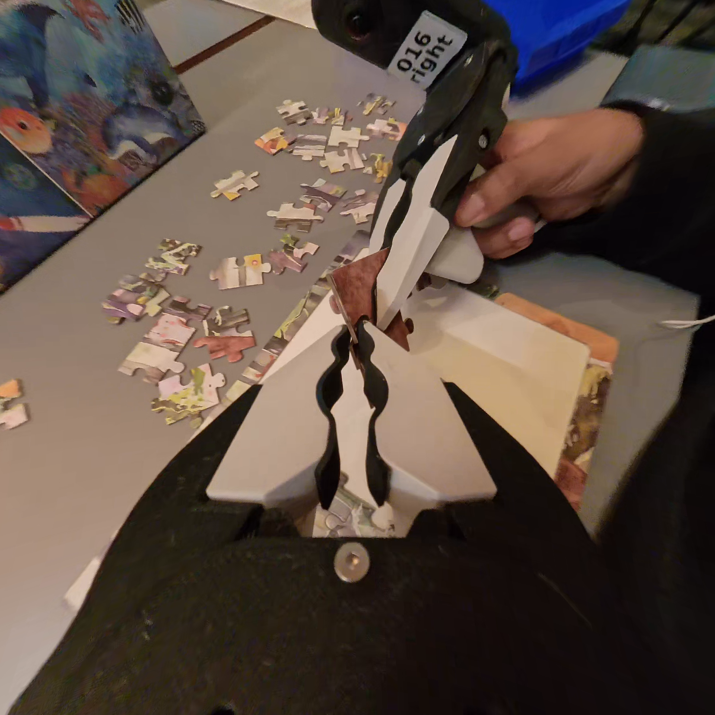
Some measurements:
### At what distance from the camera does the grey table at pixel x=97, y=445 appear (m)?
0.19 metres

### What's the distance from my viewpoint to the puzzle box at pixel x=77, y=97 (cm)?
23 centimetres

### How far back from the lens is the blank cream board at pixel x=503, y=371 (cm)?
21 centimetres

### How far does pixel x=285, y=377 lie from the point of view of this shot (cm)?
10 centimetres

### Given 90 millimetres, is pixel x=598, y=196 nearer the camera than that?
no

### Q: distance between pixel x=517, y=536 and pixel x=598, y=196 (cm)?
23 centimetres

